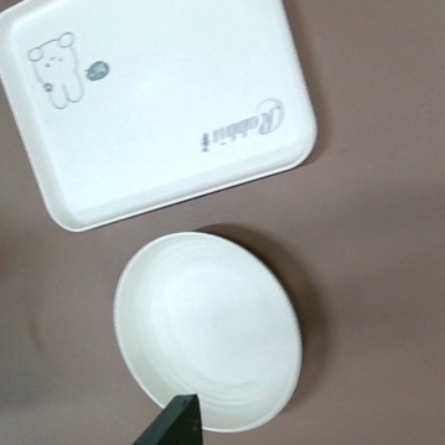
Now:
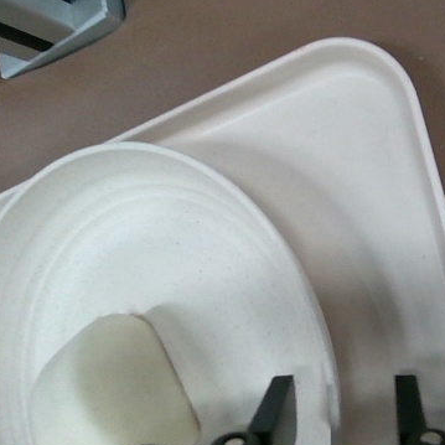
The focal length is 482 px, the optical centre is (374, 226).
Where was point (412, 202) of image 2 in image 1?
out of view
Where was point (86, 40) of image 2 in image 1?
out of view
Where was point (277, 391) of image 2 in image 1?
on the gripper
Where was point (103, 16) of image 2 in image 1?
out of view
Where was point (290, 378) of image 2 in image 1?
on the gripper
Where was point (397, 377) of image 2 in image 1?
on the gripper
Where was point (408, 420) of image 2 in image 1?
on the gripper
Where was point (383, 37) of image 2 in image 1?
out of view
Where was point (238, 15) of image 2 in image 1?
out of view
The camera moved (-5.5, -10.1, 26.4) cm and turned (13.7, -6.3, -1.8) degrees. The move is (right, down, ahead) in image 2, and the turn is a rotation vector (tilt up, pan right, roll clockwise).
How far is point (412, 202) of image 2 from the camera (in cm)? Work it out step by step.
Match in image 1: out of view, so can't triangulate
Estimated depth ≈ 16.7 cm
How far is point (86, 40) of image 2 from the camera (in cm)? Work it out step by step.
Match in image 1: out of view, so can't triangulate
Estimated depth ≈ 23.4 cm
